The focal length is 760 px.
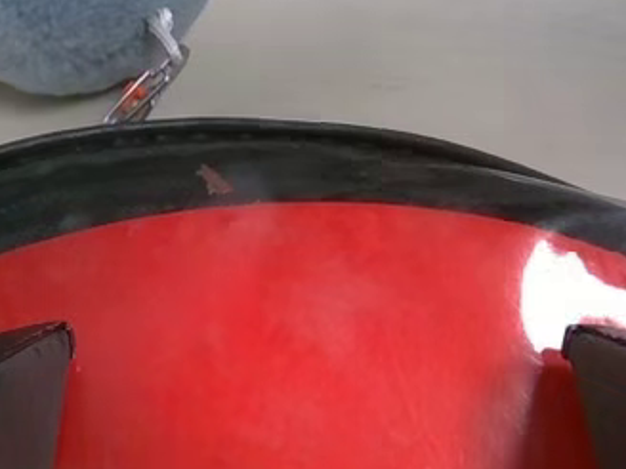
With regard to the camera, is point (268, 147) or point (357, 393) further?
point (268, 147)

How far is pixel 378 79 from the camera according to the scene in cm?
18.5

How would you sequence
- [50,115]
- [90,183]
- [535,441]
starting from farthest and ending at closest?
[50,115]
[90,183]
[535,441]

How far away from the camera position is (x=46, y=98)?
16.8 cm

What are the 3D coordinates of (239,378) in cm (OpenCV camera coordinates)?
(-1.0, 2.0, 10.5)

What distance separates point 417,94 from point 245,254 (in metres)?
0.082

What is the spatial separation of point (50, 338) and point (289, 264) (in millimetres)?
38

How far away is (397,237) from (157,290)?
0.039 m

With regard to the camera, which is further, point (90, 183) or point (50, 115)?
point (50, 115)

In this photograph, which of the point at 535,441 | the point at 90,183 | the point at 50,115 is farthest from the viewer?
the point at 50,115

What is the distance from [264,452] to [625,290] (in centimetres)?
6.0

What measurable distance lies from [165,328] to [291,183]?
33mm

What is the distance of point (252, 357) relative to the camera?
107 millimetres

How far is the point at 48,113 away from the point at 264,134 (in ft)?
0.202

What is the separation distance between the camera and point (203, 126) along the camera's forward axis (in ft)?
0.428

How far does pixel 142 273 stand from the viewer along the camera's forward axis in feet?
0.377

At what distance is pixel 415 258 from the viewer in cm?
11.9

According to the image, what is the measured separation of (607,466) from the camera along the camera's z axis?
9.6 centimetres

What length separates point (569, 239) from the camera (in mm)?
122

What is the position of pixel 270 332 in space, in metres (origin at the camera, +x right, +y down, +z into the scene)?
(-0.006, 0.015, 0.110)

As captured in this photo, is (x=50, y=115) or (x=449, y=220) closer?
(x=449, y=220)

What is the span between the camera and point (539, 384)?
106mm

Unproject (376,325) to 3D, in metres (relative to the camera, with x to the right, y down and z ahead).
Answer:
(0.009, 0.014, 0.111)
